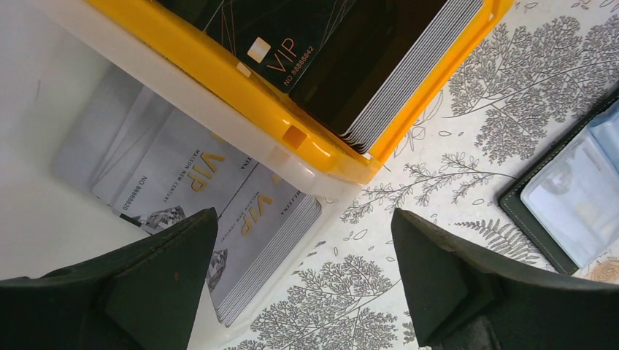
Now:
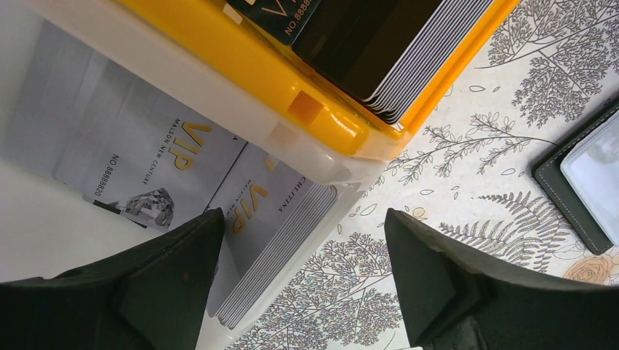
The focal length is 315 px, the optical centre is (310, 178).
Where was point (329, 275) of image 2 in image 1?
[327, 295]
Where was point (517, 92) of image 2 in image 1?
[478, 136]
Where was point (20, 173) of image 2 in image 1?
[74, 201]
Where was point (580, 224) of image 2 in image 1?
[546, 248]
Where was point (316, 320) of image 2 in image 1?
[316, 338]
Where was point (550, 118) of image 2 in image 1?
[507, 157]
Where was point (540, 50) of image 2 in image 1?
[492, 104]
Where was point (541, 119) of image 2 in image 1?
[501, 157]
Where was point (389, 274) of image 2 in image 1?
[381, 294]
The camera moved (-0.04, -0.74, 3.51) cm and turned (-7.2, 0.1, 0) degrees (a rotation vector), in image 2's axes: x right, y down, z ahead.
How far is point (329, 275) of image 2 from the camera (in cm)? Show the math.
Match in image 1: (327, 295)
Lens distortion: small
Without the rotation = (327, 295) rotated by (7.2, -0.1, 0) degrees = (326, 252)
Disparity in y = 252 - 275 = -23 px
Pixels from centre = 252 - 178 = 74 px
Depth = (focal length * move down - pixels from centre * move ahead) / disparity = (315 * (-0.74) - 74 * 3.51) / (-23) = (-233.1 - 259.74) / (-23) = -492.84 / (-23) = 21.4 cm
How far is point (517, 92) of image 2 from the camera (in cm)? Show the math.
Match in image 1: (478, 136)
Lens distortion: small
Without the rotation = (478, 136) rotated by (7.2, -0.1, 0) degrees = (482, 95)
Disparity in x = 482 - 517 = -35 px
Pixels from centre = 482 - 310 = 172 px
Depth = (focal length * move right - pixels from centre * move ahead) / disparity = (315 * (-0.04) - 172 * 3.51) / (-35) = (-12.6 - 603.72) / (-35) = -616.32 / (-35) = 17.6 cm
